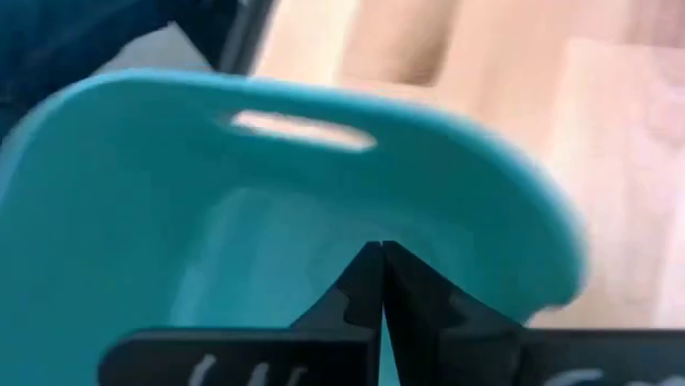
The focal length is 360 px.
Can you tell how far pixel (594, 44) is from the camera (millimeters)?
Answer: Estimated at 143 millimeters.
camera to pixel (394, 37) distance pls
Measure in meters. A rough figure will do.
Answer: 0.17 meters.
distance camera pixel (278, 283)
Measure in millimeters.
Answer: The depth is 156 millimeters.
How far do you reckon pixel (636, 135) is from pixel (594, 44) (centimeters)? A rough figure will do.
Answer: Close to 4 centimeters.
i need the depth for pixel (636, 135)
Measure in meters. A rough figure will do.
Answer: Pixel (636, 135) sits about 0.13 meters away.
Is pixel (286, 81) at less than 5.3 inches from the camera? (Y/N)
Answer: N.
